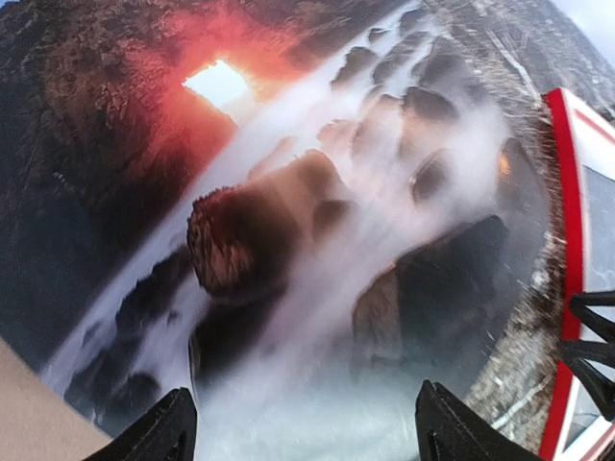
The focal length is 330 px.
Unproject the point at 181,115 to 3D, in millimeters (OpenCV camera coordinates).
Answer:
(-49, -48, 126)

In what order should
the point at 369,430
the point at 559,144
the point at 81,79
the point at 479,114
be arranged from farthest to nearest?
the point at 559,144 → the point at 479,114 → the point at 369,430 → the point at 81,79

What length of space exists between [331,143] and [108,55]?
0.366 ft

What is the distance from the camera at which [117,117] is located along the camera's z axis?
11.7 cm

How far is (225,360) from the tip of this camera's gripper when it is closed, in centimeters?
4.7

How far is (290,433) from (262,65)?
0.170m

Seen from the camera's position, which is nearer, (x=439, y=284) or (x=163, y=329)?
(x=163, y=329)

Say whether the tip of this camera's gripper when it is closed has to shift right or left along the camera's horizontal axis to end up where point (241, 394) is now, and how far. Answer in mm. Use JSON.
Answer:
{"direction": "left", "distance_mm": 27}

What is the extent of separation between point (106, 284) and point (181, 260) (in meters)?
0.032

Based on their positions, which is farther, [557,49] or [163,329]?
[557,49]

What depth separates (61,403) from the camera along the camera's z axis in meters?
0.101

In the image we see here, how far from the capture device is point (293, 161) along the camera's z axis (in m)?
0.140

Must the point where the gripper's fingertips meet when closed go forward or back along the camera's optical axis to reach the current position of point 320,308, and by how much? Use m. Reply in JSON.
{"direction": "forward", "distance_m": 0.048}

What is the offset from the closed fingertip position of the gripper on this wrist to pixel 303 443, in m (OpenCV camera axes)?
(-0.001, 0.047, 0.043)

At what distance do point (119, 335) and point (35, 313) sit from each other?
0.039m

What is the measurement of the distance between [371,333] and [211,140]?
4.42 inches

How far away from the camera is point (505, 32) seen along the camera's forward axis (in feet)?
0.717

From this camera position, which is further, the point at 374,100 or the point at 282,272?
the point at 374,100

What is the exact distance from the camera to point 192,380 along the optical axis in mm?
121

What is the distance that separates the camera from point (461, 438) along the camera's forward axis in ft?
0.201

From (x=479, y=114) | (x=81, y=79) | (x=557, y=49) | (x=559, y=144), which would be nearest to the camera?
(x=81, y=79)

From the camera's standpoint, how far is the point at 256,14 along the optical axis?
14.0cm

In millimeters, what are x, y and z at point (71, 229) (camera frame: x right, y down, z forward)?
(-90, -1, 109)

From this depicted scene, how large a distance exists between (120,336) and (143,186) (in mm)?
60

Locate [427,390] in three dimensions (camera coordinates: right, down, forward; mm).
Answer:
(39, 48, 87)

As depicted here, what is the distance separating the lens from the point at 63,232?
0.353 ft

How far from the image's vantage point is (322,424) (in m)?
0.138
